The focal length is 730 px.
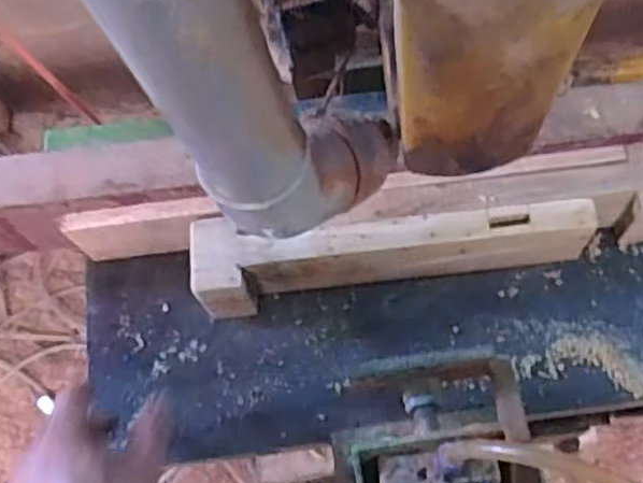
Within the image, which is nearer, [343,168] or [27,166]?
[343,168]

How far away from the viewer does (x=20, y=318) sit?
1352 millimetres

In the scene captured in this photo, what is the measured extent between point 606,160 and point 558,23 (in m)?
0.33

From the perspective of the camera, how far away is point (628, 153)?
0.56m

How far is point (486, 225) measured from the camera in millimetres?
552

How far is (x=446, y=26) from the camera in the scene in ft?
0.84

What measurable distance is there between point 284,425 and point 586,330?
0.26 m

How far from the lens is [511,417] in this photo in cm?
49.4

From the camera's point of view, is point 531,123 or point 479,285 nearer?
point 531,123

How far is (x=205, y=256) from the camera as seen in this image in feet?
1.85

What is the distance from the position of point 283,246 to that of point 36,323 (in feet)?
3.08

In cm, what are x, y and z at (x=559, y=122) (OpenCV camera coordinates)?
(18.3, -9.2, 55.8)

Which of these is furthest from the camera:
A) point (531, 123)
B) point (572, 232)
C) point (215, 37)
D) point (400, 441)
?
point (572, 232)

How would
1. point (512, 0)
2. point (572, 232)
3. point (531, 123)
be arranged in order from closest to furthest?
1. point (512, 0)
2. point (531, 123)
3. point (572, 232)

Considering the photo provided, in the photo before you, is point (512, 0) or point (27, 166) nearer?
point (512, 0)

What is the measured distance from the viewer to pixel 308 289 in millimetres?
607

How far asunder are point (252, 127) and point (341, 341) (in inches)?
14.56

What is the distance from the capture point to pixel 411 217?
56.1 cm

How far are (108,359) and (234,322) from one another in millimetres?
107

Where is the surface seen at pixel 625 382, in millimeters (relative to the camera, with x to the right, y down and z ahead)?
(245, 113, 566)

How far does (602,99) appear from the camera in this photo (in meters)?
0.56

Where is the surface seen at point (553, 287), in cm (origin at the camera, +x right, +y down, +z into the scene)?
(19.5, 3.9, 60.2)

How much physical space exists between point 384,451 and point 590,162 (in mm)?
280
